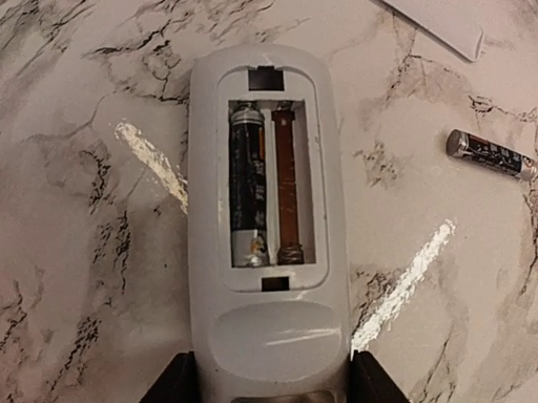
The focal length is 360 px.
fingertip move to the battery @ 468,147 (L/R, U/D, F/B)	71 mm right; 53 mm up; 48 mm forward
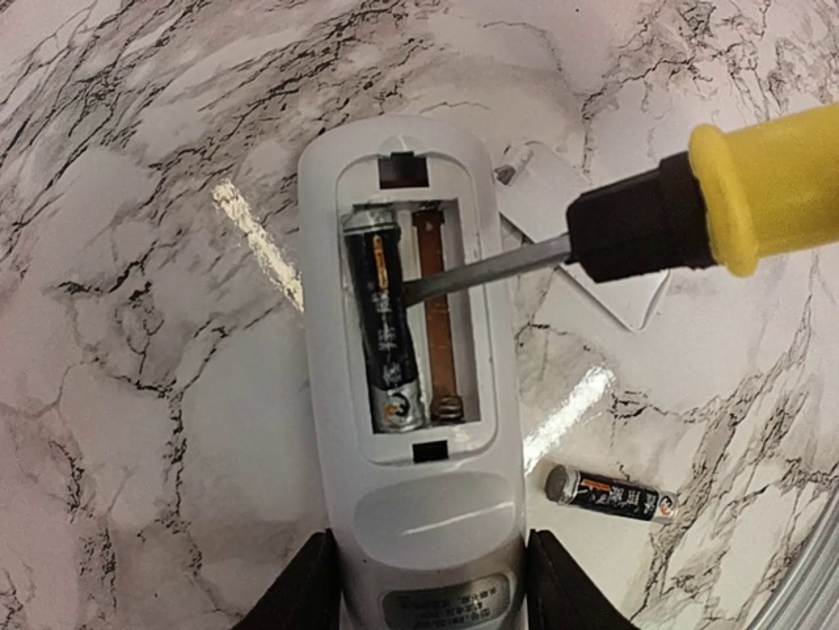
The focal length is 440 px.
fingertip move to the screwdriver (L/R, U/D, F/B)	33 mm right; 84 mm up; 24 mm back
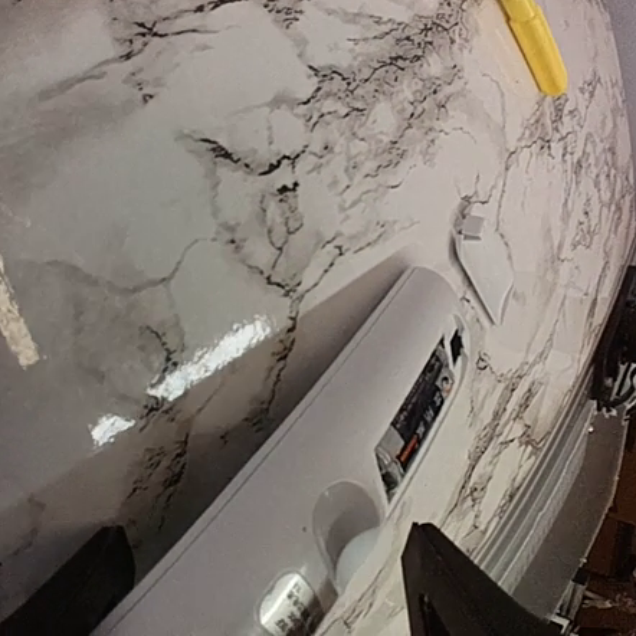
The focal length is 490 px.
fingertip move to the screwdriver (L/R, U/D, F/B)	131 mm right; 129 mm up; 162 mm forward
